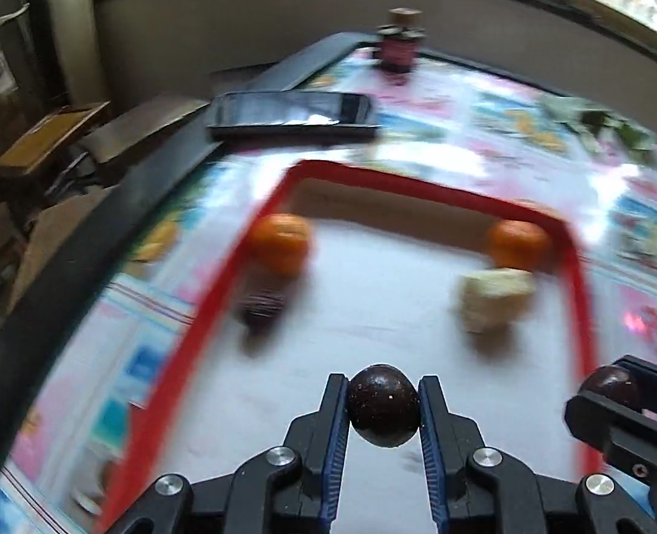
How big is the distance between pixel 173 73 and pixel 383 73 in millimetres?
1311

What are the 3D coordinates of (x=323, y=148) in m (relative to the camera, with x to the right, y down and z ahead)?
(-0.007, -0.104, 0.322)

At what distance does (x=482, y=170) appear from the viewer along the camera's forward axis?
1.006ft

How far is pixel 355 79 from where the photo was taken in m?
0.44

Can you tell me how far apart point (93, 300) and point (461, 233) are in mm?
256

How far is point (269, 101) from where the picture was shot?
35.3 cm

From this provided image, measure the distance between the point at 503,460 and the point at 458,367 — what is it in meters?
0.12

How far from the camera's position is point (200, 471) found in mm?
150

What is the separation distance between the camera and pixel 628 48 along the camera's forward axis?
74.1 cm

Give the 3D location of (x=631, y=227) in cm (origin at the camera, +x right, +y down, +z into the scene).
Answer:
(28.2, -4.3, 26.7)

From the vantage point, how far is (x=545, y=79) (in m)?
0.96

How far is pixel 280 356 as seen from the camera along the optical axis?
0.19 metres

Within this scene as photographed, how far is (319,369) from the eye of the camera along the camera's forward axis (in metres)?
0.18

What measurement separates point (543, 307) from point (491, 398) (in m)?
0.08

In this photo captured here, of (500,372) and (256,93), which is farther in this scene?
(256,93)

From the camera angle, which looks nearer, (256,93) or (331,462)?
(331,462)

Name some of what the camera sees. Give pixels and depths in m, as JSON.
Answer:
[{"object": "dark jar", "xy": [400, 41], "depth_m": 0.428}, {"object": "dark round fruit", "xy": [383, 404], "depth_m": 0.104}, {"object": "black phone", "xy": [294, 116], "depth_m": 0.338}, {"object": "pale cube", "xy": [494, 298], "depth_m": 0.180}, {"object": "red-rimmed tray", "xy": [424, 187], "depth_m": 0.242}]

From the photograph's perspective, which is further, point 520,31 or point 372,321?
point 520,31
